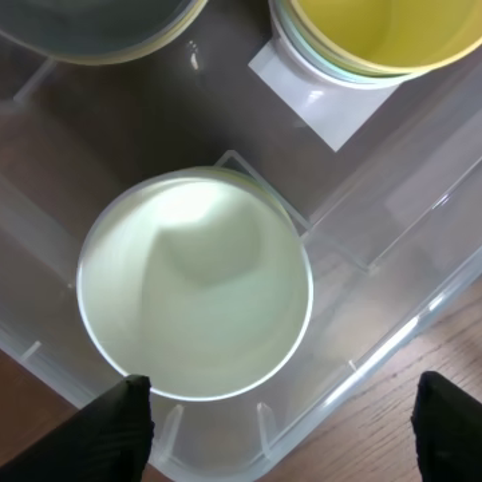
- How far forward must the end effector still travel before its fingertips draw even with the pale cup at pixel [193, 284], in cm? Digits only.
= 6.7
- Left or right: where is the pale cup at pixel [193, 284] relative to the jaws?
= left
